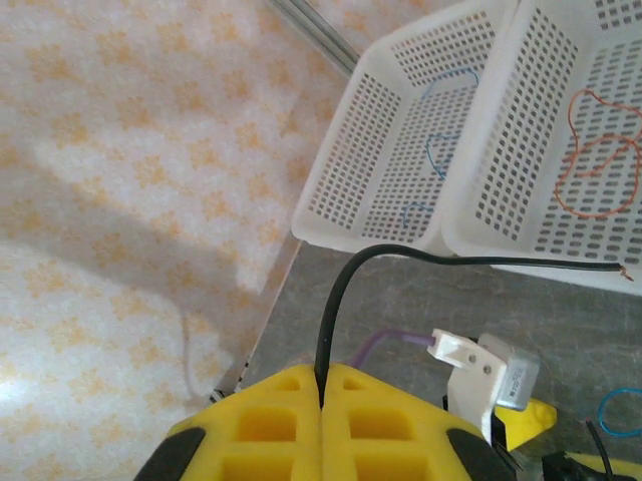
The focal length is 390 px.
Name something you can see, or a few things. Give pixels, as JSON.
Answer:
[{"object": "black cable", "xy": [388, 250]}]

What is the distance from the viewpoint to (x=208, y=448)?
58mm

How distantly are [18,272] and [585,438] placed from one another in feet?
2.312

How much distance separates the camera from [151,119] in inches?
24.97

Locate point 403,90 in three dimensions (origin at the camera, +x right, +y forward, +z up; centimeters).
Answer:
(13.3, 66.0, 24.8)

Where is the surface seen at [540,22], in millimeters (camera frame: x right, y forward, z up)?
(235, 424, 235)

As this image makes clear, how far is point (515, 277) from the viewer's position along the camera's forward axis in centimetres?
41.9

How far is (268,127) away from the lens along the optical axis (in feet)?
2.487

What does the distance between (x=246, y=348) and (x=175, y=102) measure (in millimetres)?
480

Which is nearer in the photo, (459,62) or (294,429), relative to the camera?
(294,429)

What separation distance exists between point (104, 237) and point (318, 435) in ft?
2.145

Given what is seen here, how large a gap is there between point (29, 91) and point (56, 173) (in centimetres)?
11.4

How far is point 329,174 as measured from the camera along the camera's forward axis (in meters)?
0.611

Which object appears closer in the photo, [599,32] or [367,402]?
[367,402]

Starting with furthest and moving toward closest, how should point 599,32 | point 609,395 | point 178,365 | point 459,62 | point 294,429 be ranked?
point 178,365 → point 459,62 → point 599,32 → point 609,395 → point 294,429

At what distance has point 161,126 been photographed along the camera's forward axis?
0.644 metres

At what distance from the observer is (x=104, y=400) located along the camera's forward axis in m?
0.645

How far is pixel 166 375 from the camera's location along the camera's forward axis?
0.702 meters
